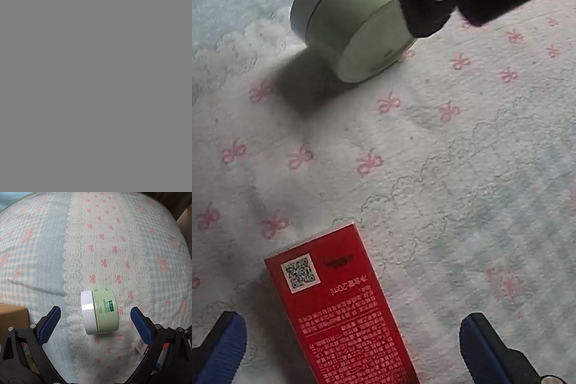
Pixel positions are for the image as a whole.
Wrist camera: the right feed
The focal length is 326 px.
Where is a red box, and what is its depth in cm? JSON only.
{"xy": [348, 339], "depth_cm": 13.3}
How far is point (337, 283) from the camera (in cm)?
13.4
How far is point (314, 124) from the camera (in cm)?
17.6
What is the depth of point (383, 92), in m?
0.18
